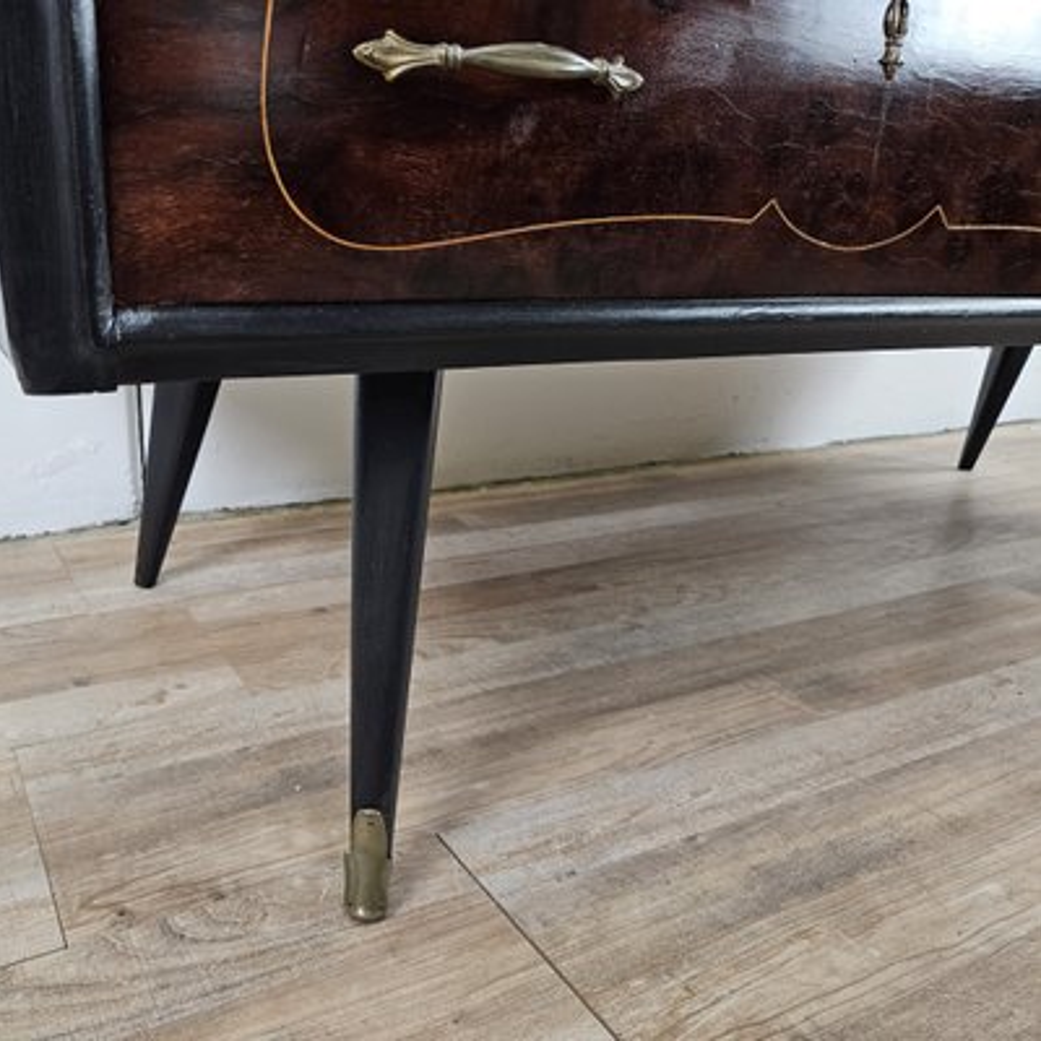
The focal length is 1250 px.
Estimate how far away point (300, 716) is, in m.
0.766
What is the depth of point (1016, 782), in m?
0.709
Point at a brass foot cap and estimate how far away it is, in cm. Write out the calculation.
Pixel: (368, 867)
Edges: (365, 919), (370, 810)
Span in the image = sqrt((370 - 365)**2 + (919 - 810)**2) = 109 px
True span ~ 5.0 cm
Distance = focal length * true span / span in the image = 1250 * 5.0 / 109 = 57.3 cm
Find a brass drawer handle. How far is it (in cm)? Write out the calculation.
Pixel: (498, 61)
Edges: (355, 50), (641, 76)
Span in the image = sqrt((641 - 355)**2 + (76 - 50)**2) = 287 px
True span ~ 10.7 cm
Distance = focal length * true span / span in the image = 1250 * 10.7 / 287 = 46.6 cm
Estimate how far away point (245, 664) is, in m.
0.838
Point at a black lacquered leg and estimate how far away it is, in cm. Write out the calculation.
Pixel: (383, 612)
Edges: (363, 919), (399, 378)
Span in the image = sqrt((399 - 363)**2 + (919 - 378)**2) = 542 px
True span ~ 24.0 cm
Distance = focal length * true span / span in the image = 1250 * 24.0 / 542 = 55.4 cm
